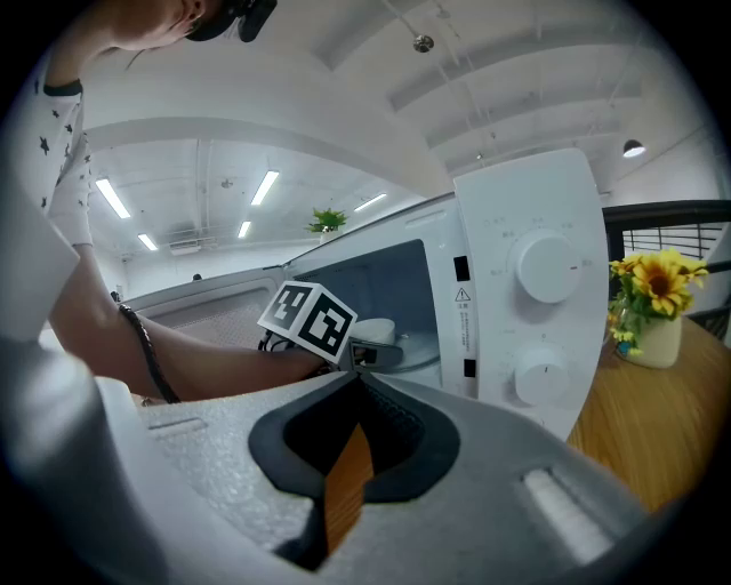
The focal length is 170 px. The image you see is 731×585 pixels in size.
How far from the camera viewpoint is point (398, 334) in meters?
0.38

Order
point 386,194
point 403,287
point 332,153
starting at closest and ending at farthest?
point 403,287, point 332,153, point 386,194

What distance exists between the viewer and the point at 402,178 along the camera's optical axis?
218.2 cm

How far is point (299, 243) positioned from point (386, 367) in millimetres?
6009

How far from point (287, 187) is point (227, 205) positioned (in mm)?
1534

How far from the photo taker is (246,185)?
113.33 inches

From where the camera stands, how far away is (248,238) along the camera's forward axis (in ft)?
15.96

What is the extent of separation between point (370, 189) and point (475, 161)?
273.6 centimetres

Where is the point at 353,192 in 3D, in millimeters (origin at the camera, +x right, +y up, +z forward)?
(-253, 2455, 3989)

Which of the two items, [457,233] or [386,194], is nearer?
[457,233]

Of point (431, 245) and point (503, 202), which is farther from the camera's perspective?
point (431, 245)

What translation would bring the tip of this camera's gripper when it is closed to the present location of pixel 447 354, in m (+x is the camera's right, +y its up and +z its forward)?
(0.097, -0.016, 0.062)

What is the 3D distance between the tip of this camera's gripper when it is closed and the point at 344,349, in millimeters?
89

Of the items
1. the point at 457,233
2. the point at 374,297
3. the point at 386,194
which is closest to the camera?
the point at 457,233

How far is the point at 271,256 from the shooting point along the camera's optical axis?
206.82 inches

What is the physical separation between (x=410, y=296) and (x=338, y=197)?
173.38 inches

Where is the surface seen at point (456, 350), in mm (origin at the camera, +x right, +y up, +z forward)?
(96, -62, 161)

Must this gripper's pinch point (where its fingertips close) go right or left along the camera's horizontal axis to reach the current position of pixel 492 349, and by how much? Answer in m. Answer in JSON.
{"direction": "right", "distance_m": 0.106}

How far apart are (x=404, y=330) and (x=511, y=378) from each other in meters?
0.29

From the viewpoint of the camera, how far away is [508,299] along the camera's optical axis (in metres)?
0.10

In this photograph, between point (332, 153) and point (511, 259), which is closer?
point (511, 259)

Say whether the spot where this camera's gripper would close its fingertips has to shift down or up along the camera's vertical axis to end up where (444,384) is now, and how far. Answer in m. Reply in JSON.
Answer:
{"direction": "down", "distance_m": 0.057}

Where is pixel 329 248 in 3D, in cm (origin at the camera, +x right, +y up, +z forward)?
(-5.0, 6.2, 24.9)

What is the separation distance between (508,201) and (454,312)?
4.19 inches

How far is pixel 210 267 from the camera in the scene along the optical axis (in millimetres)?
4209

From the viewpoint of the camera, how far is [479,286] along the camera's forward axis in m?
0.11

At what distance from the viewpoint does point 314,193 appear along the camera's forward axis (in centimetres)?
376.2
